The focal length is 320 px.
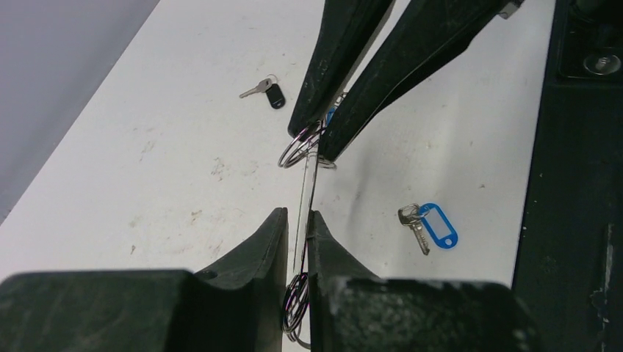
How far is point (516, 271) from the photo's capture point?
0.277m

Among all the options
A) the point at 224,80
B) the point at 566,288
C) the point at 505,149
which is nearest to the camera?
the point at 566,288

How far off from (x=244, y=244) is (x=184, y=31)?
0.613 meters

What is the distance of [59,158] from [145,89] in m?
0.186

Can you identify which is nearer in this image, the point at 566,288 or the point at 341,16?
the point at 341,16

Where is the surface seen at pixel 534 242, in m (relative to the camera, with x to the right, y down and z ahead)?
(0.201, 0.056, 0.282)

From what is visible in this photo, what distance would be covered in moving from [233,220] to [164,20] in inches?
19.04

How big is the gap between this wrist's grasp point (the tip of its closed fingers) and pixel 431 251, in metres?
0.205

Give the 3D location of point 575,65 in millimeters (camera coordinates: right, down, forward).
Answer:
(283, -122, 335)

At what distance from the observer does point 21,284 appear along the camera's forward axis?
3.3 centimetres

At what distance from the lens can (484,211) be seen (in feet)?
1.004

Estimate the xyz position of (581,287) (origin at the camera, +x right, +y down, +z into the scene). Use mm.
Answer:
(223, 89, 257)

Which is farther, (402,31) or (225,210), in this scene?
(225,210)

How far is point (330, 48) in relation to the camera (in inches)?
3.80

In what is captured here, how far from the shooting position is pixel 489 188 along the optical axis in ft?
1.029

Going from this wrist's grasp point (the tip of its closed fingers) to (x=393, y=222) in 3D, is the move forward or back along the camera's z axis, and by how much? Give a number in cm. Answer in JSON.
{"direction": "forward", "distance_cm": 17.8}

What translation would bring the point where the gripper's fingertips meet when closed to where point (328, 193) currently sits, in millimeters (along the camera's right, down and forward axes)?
(27, -1, 213)

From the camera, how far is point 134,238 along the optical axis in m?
0.417

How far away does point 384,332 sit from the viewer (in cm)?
3.0

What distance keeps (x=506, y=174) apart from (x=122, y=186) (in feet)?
1.628

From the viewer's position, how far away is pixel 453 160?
337 millimetres

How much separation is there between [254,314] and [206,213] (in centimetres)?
35.6

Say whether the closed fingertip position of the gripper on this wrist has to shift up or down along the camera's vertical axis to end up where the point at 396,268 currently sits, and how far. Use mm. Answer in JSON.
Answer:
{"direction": "down", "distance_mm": 69}

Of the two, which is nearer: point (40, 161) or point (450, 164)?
point (450, 164)

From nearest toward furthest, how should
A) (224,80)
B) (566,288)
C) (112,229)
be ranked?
(566,288) → (112,229) → (224,80)

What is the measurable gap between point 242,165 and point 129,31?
47.9 centimetres

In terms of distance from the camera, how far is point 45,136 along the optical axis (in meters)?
0.569
